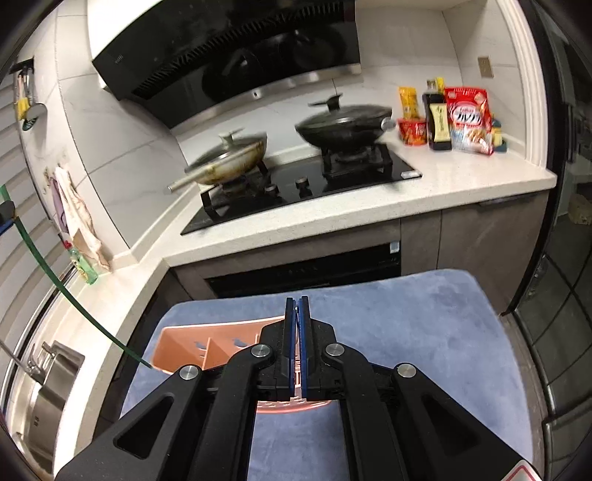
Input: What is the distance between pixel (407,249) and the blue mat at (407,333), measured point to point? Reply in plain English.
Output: Just about 12.8 in.
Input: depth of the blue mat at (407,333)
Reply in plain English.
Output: Close to 11.8 in.
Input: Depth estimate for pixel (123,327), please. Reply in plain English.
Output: The depth is 16.2 in.
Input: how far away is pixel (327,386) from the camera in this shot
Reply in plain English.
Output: The depth is 2.6 in.
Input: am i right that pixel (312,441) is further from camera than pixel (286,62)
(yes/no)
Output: No
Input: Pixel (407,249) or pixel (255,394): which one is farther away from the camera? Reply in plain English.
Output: pixel (407,249)
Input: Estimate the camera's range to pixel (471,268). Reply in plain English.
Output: It's roughly 23.3 in from the lens.
